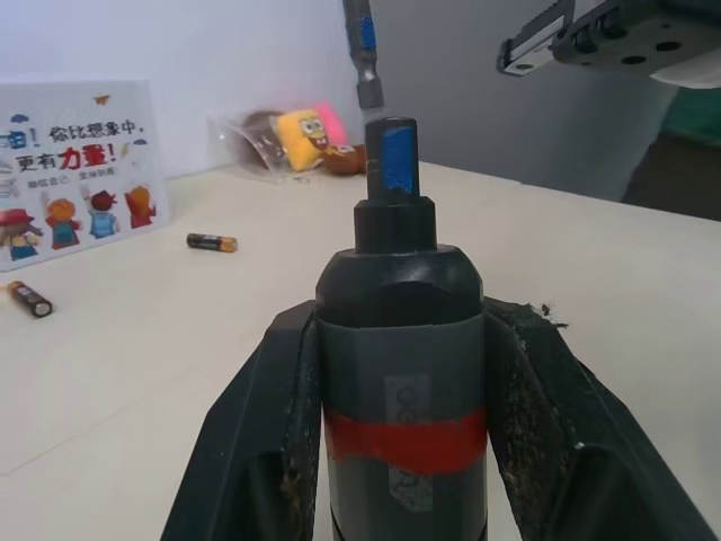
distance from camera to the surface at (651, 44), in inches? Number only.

4.5

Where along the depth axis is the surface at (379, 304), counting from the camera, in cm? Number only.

7.8

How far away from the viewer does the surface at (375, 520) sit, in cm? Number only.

8.2

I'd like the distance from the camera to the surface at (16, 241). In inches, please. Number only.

15.3

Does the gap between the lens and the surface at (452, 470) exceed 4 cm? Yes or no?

yes

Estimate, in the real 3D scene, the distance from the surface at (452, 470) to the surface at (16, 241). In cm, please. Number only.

44.9

